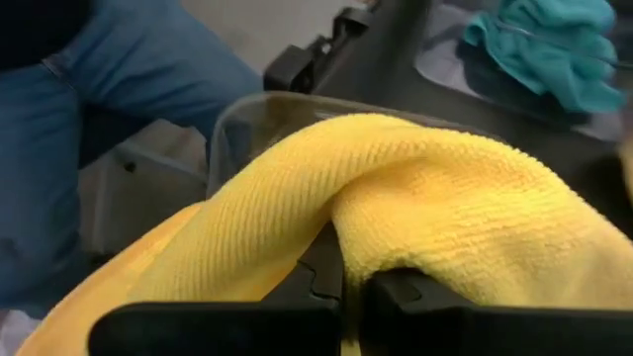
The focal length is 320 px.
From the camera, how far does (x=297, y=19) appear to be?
162.3 cm

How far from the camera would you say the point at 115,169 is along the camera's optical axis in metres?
1.05

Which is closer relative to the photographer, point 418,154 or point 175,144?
point 418,154

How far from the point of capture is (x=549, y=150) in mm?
319

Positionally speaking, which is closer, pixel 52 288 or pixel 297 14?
pixel 52 288

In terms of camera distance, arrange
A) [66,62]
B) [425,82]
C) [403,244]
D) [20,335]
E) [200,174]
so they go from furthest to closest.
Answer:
[200,174] → [20,335] → [66,62] → [425,82] → [403,244]

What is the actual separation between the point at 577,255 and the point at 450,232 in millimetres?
39

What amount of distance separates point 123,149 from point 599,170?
1222 millimetres

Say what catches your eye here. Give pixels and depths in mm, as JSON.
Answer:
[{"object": "yellow towel", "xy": [415, 199], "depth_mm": 89}]

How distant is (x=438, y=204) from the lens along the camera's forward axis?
0.09 meters

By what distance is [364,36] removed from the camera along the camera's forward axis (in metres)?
0.38

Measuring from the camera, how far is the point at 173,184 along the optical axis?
1.11 m

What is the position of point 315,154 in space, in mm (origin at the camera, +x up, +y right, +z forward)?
(8, -1, 95)

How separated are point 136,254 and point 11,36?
22.67 inches

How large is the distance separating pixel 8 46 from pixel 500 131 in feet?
2.30

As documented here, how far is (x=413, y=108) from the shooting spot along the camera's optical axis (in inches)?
12.93

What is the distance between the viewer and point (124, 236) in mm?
1002

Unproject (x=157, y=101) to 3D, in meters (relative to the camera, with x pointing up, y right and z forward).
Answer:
(0.156, -0.319, 0.630)
